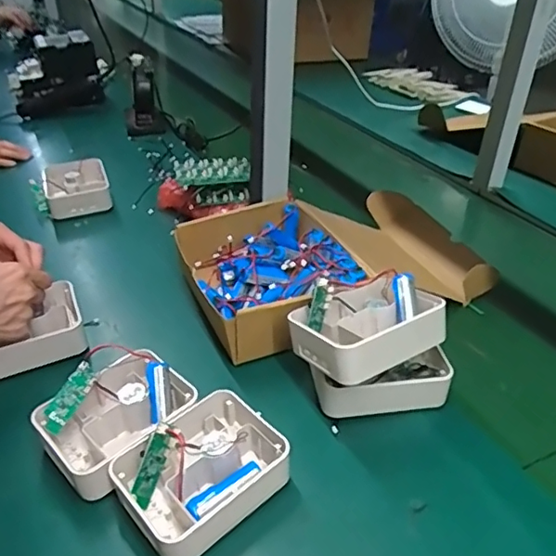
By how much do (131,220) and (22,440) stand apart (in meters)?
0.420

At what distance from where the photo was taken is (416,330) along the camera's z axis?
50.6cm

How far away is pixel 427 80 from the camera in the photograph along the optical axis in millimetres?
1507

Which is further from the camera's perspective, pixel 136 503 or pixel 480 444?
pixel 480 444

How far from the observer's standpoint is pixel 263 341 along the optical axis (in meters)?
0.594

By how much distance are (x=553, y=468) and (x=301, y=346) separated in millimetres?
254

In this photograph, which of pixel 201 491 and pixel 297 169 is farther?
pixel 297 169

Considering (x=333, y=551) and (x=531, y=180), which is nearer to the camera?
(x=333, y=551)

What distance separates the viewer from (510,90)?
876 millimetres

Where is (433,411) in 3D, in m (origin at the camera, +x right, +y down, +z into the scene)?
(0.153, 0.131, 0.548)

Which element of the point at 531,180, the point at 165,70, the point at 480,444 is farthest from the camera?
the point at 165,70

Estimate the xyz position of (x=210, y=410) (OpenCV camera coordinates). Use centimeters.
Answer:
(-6.3, 12.3, 51.6)

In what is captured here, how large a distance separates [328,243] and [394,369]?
0.201 metres

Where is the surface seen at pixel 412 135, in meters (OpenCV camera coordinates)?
(0.293, -0.311, 1.210)

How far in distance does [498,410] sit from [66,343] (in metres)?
0.455

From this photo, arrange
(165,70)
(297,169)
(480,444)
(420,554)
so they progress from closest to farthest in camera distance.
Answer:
(420,554)
(480,444)
(297,169)
(165,70)

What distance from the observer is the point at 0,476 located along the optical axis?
0.504 metres

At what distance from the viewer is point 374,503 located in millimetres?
465

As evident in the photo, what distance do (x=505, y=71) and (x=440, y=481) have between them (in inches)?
26.41

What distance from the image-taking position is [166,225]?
817mm

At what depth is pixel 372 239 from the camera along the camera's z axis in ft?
2.836

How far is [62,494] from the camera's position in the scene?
19.02 inches

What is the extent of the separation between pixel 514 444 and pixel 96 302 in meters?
0.515
